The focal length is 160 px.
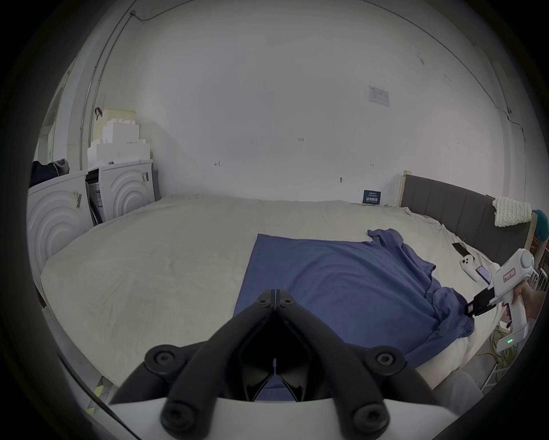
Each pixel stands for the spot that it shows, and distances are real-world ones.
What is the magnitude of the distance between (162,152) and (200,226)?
1.076m

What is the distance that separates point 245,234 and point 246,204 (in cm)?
45.3

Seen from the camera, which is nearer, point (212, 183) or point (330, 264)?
point (330, 264)

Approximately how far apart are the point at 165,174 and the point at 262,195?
927 millimetres

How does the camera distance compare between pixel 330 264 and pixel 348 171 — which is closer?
pixel 330 264

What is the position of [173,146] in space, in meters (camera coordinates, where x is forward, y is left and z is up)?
(1.132, 0.874, 0.639)

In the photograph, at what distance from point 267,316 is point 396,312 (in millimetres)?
354

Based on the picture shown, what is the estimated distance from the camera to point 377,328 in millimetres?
226

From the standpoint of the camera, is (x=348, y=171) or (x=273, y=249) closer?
(x=273, y=249)

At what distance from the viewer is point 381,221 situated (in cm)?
78.0

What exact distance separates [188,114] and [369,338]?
1644mm

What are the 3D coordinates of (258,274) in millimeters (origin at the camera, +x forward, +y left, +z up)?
(386, 41, -134)

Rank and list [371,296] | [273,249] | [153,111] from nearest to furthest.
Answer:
1. [371,296]
2. [273,249]
3. [153,111]

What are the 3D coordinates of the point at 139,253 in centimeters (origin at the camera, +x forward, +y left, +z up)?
(39.9, 44.1, -10.9)

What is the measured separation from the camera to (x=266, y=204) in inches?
40.10

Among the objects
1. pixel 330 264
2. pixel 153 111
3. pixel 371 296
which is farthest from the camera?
pixel 153 111

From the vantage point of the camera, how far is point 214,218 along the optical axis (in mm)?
734

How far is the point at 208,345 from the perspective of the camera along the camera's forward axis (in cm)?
5.0

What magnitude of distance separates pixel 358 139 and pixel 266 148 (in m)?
0.725

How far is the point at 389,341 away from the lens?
0.637ft

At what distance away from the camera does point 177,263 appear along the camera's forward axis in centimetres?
39.6

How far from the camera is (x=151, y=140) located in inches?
43.52

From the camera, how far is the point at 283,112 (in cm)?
103.5
